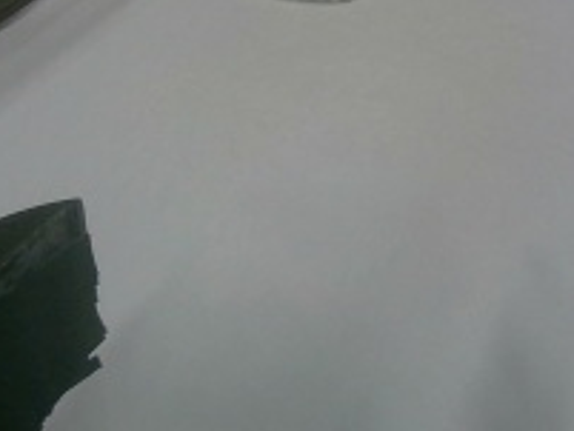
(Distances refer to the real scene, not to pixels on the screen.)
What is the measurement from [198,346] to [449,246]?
3.07 inches

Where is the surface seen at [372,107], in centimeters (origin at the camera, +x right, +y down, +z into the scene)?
(3.2, -4.0, 22.5)

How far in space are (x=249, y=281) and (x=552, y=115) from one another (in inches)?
5.01

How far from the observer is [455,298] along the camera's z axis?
0.563 feet

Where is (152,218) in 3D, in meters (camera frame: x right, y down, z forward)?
(-0.041, 0.001, 0.196)

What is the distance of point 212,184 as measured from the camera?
0.667 feet

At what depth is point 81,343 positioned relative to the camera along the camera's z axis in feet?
0.288

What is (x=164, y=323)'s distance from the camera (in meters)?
0.171

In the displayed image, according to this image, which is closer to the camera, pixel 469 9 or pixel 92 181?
pixel 92 181

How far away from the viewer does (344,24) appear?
0.852ft

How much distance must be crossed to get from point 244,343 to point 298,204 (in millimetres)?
50

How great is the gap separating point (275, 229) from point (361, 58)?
9.2 cm

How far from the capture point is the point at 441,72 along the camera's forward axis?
0.237 meters

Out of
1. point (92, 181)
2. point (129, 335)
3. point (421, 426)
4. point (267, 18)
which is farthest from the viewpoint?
point (267, 18)

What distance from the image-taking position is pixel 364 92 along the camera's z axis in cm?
23.0

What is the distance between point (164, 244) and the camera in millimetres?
189

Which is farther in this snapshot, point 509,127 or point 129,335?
point 509,127

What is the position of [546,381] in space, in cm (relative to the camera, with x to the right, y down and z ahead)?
(6.7, 4.3, 15.4)

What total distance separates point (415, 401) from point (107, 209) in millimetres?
110

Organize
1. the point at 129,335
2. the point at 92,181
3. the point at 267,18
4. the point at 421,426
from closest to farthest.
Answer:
1. the point at 421,426
2. the point at 129,335
3. the point at 92,181
4. the point at 267,18

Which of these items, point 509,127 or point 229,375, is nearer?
point 229,375

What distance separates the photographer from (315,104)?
8.94 inches

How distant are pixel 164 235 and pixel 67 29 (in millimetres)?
122
